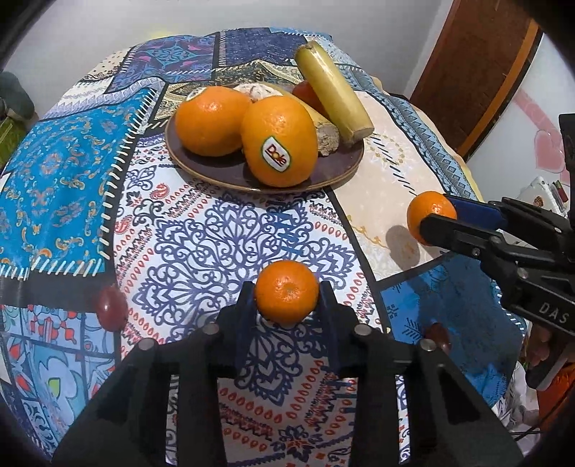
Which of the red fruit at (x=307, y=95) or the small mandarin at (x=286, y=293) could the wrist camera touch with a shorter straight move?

the small mandarin

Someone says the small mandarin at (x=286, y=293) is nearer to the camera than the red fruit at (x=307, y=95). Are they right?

yes

